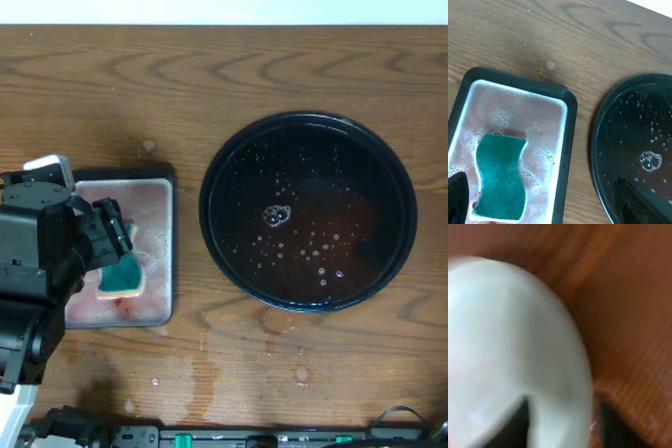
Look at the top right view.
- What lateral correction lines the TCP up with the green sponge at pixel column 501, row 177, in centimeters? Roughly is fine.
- Left by 6 centimeters
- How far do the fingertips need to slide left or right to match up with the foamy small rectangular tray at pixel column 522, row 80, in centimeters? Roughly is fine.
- Left by 3 centimeters
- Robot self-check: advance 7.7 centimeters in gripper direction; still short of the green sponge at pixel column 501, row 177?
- Yes
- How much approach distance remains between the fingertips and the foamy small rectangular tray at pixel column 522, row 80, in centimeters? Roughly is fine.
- 26 centimeters
